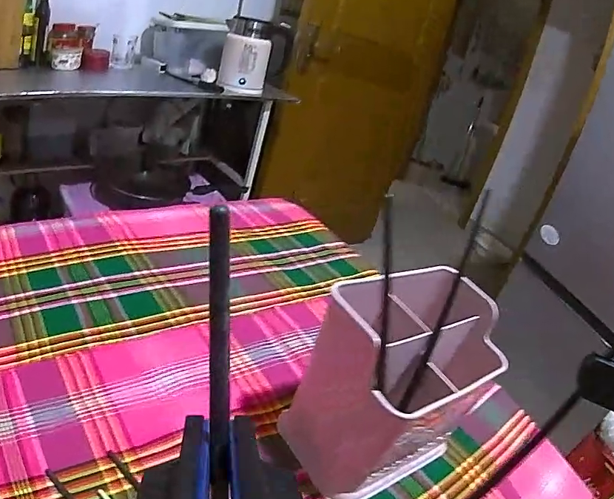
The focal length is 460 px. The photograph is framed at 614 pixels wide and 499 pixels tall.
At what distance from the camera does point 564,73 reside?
243.3 centimetres

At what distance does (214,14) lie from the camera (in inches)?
62.21

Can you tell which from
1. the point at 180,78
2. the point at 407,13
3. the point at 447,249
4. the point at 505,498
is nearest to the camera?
the point at 505,498

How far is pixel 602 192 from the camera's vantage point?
99.6 centimetres

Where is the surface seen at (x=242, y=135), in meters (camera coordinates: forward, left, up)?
(1.623, 0.225, 0.420)

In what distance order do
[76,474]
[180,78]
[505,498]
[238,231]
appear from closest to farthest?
1. [76,474]
2. [505,498]
3. [238,231]
4. [180,78]

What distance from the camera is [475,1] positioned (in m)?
3.231

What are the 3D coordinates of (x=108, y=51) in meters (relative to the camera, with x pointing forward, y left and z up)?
(1.324, 0.628, 0.692)

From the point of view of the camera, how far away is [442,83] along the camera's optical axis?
354.3 cm

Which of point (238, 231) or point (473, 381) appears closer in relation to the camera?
point (473, 381)

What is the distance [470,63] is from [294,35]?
2877mm

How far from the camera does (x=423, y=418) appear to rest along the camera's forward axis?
0.273m

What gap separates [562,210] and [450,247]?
1.700m

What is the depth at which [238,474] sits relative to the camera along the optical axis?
8.7 cm

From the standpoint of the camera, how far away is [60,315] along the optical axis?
0.376 metres

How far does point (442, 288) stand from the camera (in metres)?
0.389

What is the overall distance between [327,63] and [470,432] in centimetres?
145.4

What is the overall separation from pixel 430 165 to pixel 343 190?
2097 millimetres

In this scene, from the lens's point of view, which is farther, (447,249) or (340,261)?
(447,249)

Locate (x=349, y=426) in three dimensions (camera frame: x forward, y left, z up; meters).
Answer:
(0.291, -0.032, -0.118)

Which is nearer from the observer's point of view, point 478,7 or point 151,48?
point 151,48

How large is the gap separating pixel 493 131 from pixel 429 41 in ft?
7.536

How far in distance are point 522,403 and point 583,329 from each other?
0.303 m
